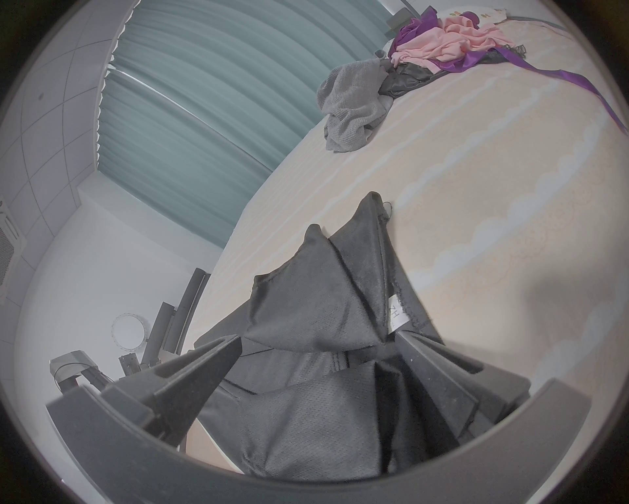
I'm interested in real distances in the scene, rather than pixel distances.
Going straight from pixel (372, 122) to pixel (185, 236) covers 2.66 metres.
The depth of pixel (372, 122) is 0.25 metres.
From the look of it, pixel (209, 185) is 1.77 metres from the camera.
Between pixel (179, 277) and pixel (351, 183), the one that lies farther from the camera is pixel (179, 277).
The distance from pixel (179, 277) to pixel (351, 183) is 2.60 metres.
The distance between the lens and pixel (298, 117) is 1.22 metres.
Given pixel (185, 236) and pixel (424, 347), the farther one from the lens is pixel (185, 236).
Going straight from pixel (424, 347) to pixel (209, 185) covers 2.31 metres.
